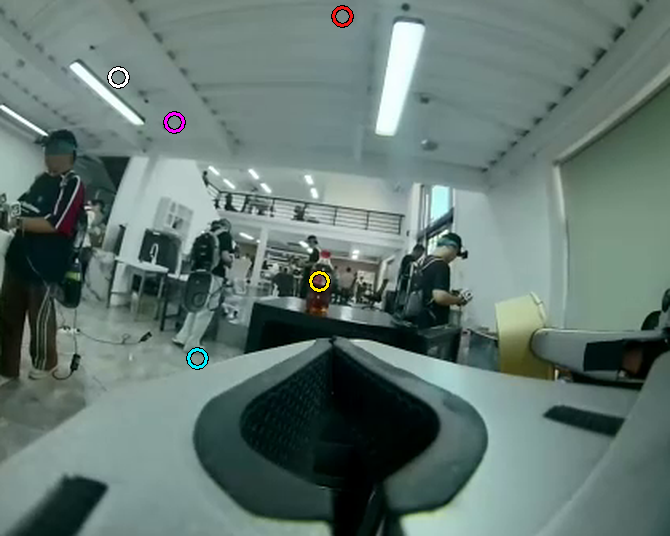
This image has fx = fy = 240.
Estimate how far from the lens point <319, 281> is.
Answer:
Approximately 2.0 feet
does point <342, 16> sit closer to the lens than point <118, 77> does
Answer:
Yes
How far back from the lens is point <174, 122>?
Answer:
Approximately 8.3 feet
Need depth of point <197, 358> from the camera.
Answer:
Approximately 7.7 feet
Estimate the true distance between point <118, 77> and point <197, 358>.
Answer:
Approximately 10.8 feet
